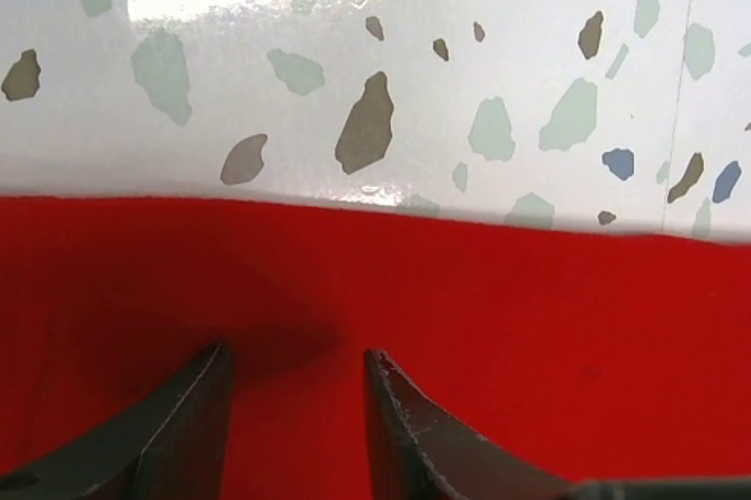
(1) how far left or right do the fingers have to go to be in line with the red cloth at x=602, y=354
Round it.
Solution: Approximately 10 cm right.
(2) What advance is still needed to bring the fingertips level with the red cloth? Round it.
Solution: Still 3 cm.
